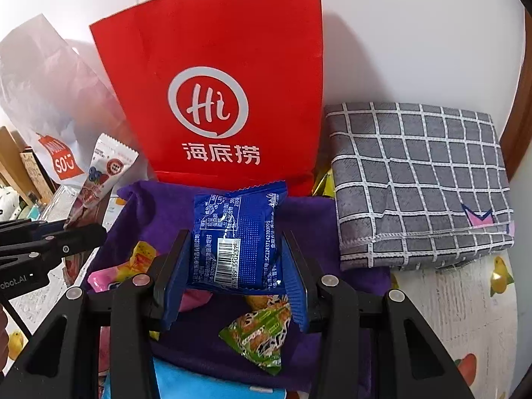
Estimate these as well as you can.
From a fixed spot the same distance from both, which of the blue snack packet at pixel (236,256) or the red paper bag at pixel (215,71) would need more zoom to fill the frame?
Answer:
the blue snack packet
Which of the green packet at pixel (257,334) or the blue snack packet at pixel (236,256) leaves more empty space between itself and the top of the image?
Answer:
the green packet
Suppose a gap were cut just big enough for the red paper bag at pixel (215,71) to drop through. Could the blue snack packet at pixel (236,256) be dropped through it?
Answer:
yes
